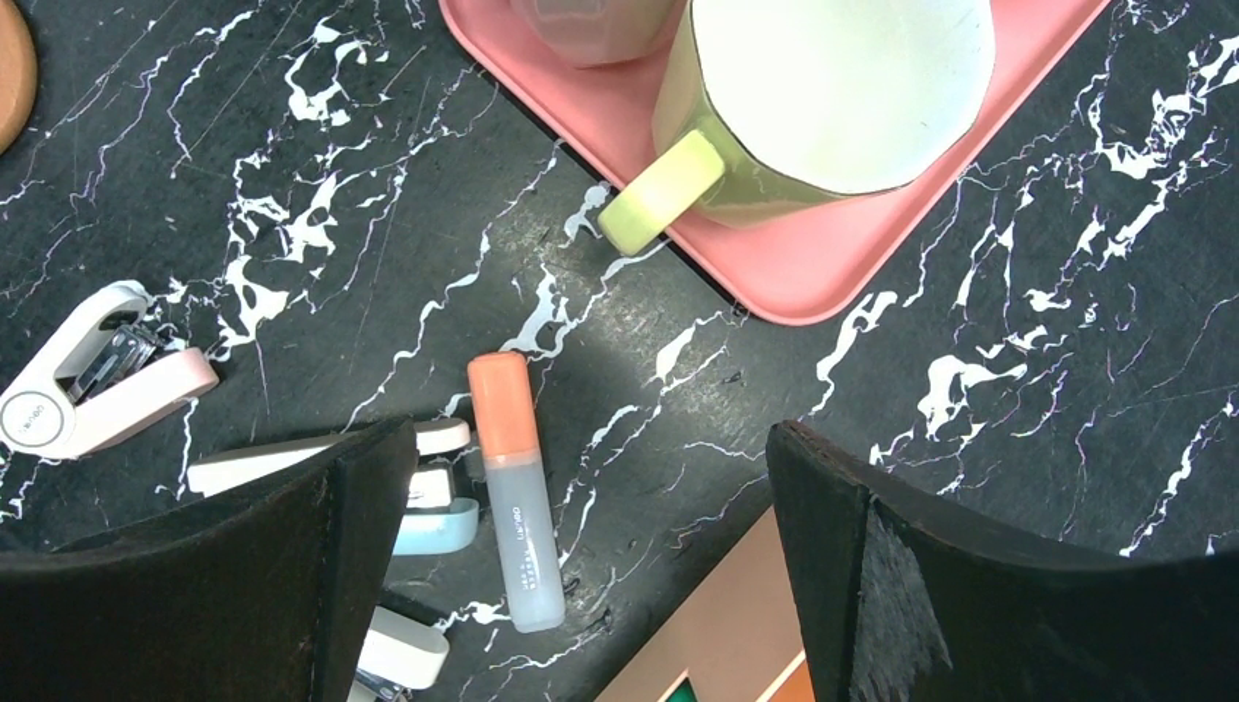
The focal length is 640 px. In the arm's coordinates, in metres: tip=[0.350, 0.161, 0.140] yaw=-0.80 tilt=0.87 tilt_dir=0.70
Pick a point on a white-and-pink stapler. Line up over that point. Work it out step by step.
White-and-pink stapler: at (89, 380)
Spot straight below the gripper: (574, 395)
Gap right in the picture ≈ -0.181 m
Gap up in the picture ≈ 0.009 m
Picture right, in the arm's axes = (cos(yaw), sin(yaw)) = (cos(-0.80), sin(-0.80)) = (0.697, -0.717)
Picture up, in the arm's axes = (-sin(yaw), cos(yaw)) = (0.717, 0.697)
Move = gap right × picture right + gap up × picture up = -0.181 × (0.697, -0.717) + 0.009 × (0.717, 0.697) = (-0.120, 0.136) m
Target = tip + move = (0.350, 0.161) + (-0.120, 0.136) = (0.230, 0.297) m
Length of the move = √((-0.120)² + 0.136²) = 0.181 m
Lined up before moving (within 0.02 m)? 0.181 ≥ 0.02, so no
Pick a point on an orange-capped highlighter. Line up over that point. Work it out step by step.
Orange-capped highlighter: at (516, 484)
Spot straight below the gripper: (574, 395)
Gap right in the picture ≈ -0.024 m
Gap up in the picture ≈ -0.035 m
Picture right, in the arm's axes = (cos(yaw), sin(yaw)) = (cos(-0.80), sin(-0.80)) = (0.697, -0.717)
Picture up, in the arm's axes = (-sin(yaw), cos(yaw)) = (0.717, 0.697)
Move = gap right × picture right + gap up × picture up = -0.024 × (0.697, -0.717) + (-0.035) × (0.717, 0.697) = (-0.042, -0.007) m
Target = tip + move = (0.350, 0.161) + (-0.042, -0.007) = (0.308, 0.154) m
Length of the move = √((-0.042)² + (-0.007)²) = 0.043 m
Lined up before moving (within 0.02 m)? 0.043 ≥ 0.02, so no
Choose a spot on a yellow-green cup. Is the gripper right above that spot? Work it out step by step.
Yellow-green cup: at (818, 103)
Spot straight below the gripper: (574, 395)
Gap right in the picture ≈ 0.062 m
Gap up in the picture ≈ 0.084 m
Picture right, in the arm's axes = (cos(yaw), sin(yaw)) = (cos(-0.80), sin(-0.80)) = (0.697, -0.717)
Picture up, in the arm's axes = (-sin(yaw), cos(yaw)) = (0.717, 0.697)
Move = gap right × picture right + gap up × picture up = 0.062 × (0.697, -0.717) + 0.084 × (0.717, 0.697) = (0.103, 0.014) m
Target = tip + move = (0.350, 0.161) + (0.103, 0.014) = (0.453, 0.175) m
Length of the move = √(0.103² + 0.014²) = 0.104 m
Lined up (within 0.02 m)? 0.104 ≥ 0.02, so no
